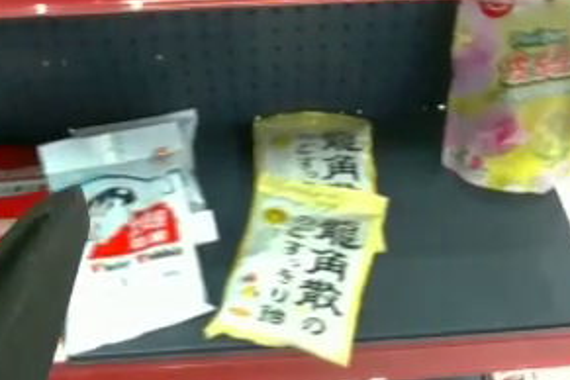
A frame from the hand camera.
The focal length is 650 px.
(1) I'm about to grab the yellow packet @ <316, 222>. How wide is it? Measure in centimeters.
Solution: roughly 12.3 cm
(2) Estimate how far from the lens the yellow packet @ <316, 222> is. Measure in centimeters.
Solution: roughly 65.3 cm
